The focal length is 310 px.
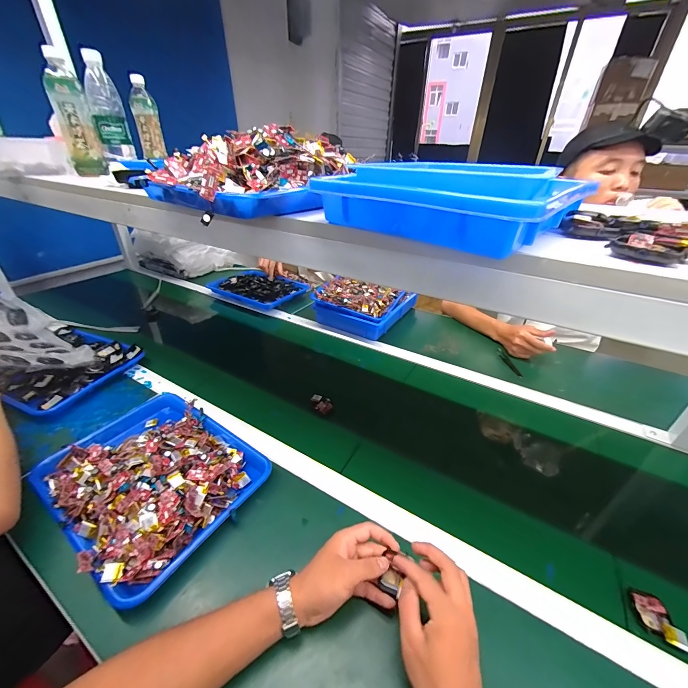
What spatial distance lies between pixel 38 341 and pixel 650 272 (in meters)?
1.116

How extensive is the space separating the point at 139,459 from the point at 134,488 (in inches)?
2.15

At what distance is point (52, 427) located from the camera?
2.032 ft

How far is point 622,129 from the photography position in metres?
0.687

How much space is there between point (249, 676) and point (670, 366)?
1192 millimetres

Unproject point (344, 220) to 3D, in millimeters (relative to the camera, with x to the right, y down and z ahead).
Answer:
(0, -126, 318)

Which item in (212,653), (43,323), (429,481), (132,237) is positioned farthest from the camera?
(132,237)

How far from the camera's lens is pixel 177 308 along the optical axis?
144.6 centimetres

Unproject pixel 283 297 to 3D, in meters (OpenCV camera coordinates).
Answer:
(-0.205, -0.158, 1.060)

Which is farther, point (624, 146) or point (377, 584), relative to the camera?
point (624, 146)

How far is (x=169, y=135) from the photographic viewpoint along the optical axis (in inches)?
60.85

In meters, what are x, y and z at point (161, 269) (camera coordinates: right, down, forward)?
(-0.768, -0.314, 1.314)

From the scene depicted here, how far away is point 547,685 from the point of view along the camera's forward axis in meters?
0.332

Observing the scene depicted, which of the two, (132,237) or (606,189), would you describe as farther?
(132,237)

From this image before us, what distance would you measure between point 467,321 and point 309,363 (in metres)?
0.754

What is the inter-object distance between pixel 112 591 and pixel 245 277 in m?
0.986

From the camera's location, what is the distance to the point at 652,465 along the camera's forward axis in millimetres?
660

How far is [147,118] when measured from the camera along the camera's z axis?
807mm

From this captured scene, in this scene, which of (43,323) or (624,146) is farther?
(43,323)

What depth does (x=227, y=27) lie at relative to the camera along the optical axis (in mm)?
1809

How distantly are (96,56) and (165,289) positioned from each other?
0.776 metres

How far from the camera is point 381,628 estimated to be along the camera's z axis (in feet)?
1.227

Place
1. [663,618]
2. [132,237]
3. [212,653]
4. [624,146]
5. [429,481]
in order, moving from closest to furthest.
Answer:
[212,653] < [663,618] < [429,481] < [624,146] < [132,237]
